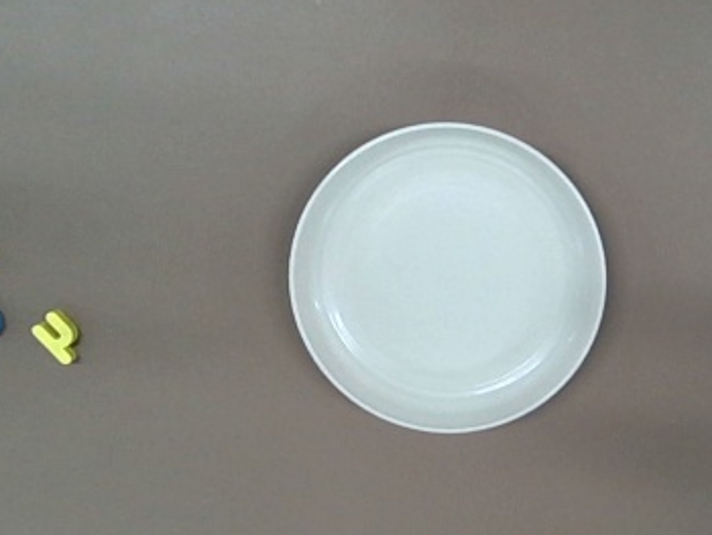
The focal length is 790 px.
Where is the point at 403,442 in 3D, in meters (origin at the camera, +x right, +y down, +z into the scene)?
(0.034, 0.122, 0.543)

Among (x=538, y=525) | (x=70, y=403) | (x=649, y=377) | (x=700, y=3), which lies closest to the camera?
(x=700, y=3)

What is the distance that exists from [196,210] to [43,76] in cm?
12.6

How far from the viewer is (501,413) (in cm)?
50.7

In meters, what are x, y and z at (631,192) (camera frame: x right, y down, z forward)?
(0.174, -0.048, 0.482)

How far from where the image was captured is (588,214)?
466 mm

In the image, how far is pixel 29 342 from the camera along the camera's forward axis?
579mm

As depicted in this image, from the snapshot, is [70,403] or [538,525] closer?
[538,525]

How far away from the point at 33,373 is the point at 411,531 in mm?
289

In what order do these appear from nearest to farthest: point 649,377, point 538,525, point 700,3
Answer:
point 700,3, point 649,377, point 538,525

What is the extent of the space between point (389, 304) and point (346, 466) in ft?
0.41

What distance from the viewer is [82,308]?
1.858 feet

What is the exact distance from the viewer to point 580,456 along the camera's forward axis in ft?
1.71

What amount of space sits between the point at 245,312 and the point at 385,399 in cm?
11.2

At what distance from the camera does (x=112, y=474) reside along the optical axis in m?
0.59

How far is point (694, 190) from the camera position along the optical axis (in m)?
0.47

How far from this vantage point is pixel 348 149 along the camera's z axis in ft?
1.68

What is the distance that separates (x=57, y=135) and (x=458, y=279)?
27.7cm

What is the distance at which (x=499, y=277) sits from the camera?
50.3cm

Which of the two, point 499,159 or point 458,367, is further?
point 458,367

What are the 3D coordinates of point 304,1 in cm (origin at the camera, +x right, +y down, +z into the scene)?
(-3.0, -16.2, 49.8)

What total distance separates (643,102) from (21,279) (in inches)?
16.90

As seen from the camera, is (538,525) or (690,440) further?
(538,525)
